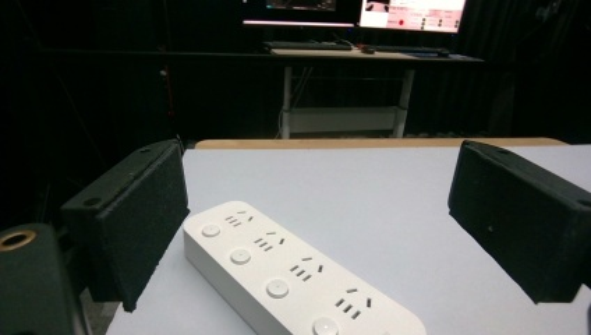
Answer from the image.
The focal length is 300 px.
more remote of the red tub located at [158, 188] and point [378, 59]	not visible
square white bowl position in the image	square white bowl not found
distant one of point [424, 56], point [321, 85]	point [321, 85]
depth of point [285, 222]	33.1 centimetres
